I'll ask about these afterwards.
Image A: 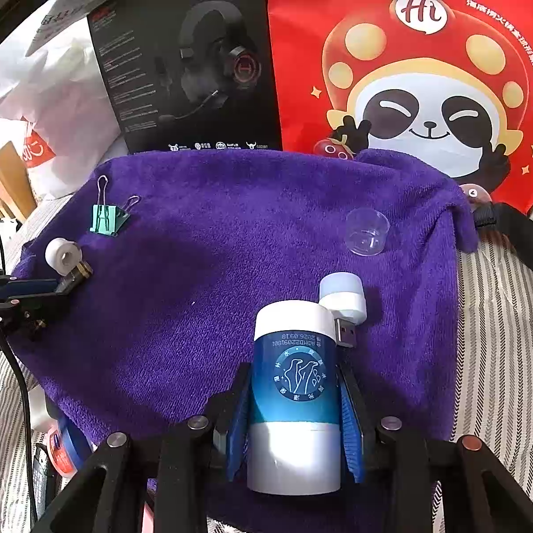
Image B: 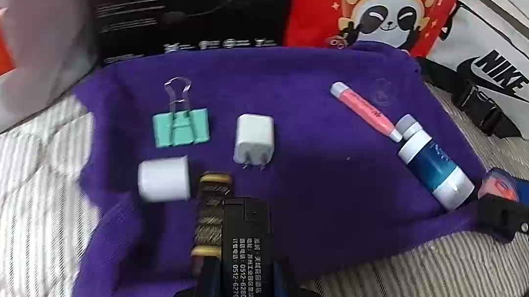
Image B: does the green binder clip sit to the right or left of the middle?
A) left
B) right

A

